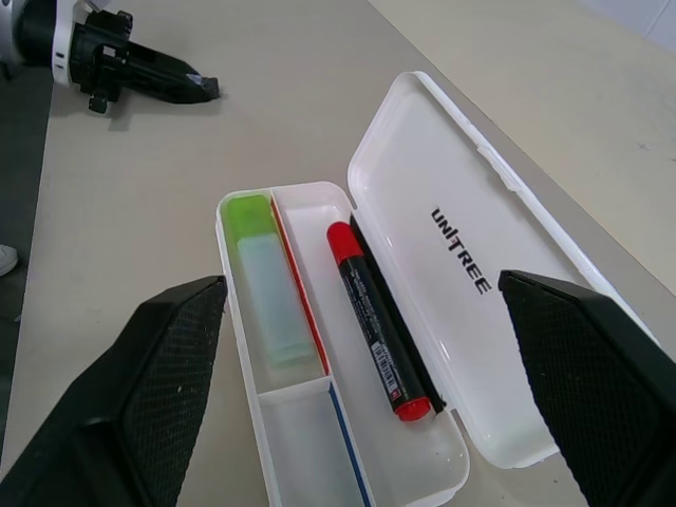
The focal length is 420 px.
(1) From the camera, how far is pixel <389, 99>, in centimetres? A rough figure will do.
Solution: Looks like 27 centimetres.
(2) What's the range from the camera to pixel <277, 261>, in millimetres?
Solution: Roughly 263 millimetres.
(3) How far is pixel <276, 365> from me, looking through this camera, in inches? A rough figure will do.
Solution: Estimated at 9 inches.
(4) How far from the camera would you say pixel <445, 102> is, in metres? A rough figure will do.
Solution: Somewhere near 0.23 metres.
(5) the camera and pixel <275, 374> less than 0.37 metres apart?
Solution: Yes.
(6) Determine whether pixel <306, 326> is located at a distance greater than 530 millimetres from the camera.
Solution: No.
